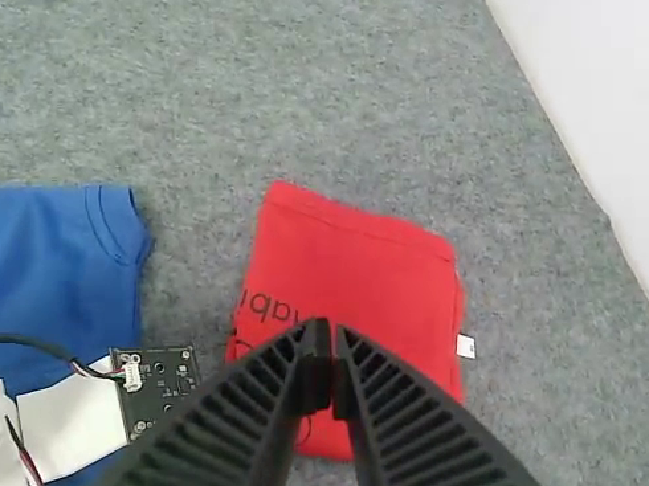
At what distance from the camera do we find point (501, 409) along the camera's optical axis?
0.411m

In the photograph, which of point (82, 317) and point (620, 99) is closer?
point (82, 317)

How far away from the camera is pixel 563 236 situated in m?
0.506

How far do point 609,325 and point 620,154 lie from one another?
0.493 ft

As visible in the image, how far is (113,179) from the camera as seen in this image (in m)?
0.406

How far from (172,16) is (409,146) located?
0.710 feet

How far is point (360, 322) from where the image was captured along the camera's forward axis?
0.388m

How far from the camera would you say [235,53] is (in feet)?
1.605

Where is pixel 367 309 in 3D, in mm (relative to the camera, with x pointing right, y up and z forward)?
(28, -44, 392)

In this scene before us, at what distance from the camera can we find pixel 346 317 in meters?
0.389

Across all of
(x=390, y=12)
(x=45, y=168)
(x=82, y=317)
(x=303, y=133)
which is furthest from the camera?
(x=390, y=12)

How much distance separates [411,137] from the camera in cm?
50.7

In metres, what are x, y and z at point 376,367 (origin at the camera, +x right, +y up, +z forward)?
(0.011, -0.025, 0.119)

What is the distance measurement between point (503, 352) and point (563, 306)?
3.03 inches

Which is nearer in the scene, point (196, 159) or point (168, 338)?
point (168, 338)

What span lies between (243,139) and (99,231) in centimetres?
13.5

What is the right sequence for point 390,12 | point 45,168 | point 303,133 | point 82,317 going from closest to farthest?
point 82,317, point 45,168, point 303,133, point 390,12

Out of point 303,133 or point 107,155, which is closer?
point 107,155

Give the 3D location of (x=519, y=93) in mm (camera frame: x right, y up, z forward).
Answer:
(193, 148, 578)

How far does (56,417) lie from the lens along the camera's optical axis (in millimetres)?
234

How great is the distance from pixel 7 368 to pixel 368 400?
0.918 ft

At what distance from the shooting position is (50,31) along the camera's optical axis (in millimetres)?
446

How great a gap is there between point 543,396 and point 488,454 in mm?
372
